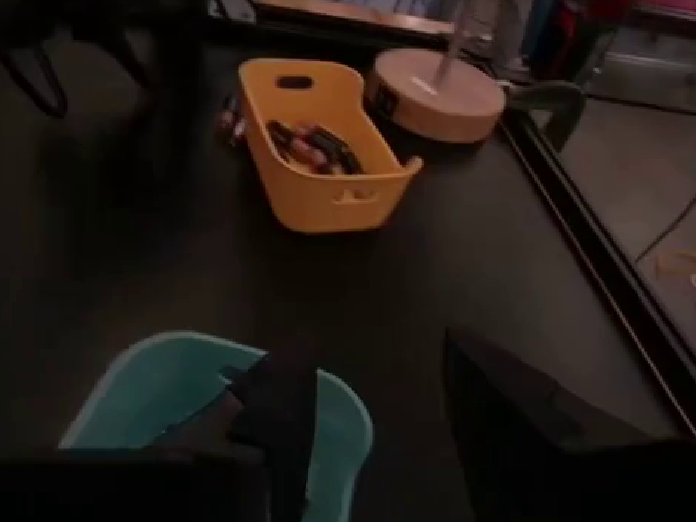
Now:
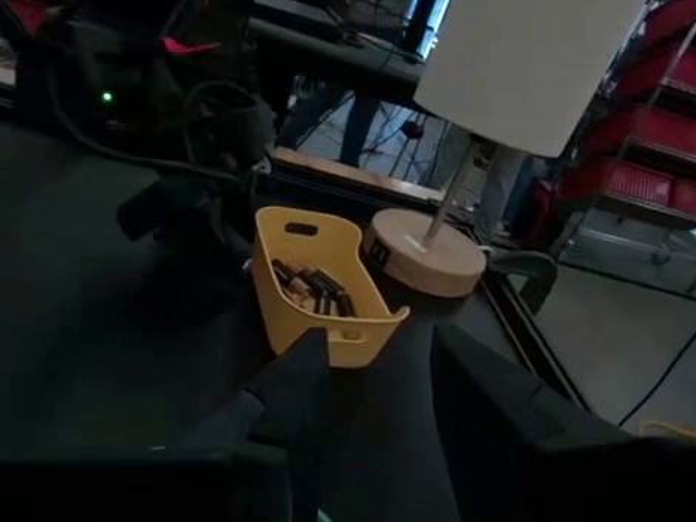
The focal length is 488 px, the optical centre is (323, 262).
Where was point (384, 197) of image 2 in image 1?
[388, 36]
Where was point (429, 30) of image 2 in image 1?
out of view
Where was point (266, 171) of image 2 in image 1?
[251, 20]
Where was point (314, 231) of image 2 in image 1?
[310, 83]
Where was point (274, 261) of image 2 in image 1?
[269, 122]
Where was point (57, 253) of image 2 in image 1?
[31, 141]
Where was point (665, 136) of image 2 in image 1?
out of view
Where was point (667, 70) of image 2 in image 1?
out of view
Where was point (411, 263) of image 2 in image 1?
[421, 109]
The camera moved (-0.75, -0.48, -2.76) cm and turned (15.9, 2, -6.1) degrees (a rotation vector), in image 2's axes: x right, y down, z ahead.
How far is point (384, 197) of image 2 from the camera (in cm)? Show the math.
Match in image 1: (388, 36)
Lens distortion: small
Without the rotation = (388, 36) rotated by (-15.9, -2, 6.1) degrees = (381, 192)
Shift in y = 192 - 197 = -5 px, too small to triangulate
Estimated depth ≈ 69.5 cm
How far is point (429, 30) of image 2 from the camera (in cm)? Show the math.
Match in image 1: out of view, so can't triangulate
Estimated depth ≈ 129.5 cm
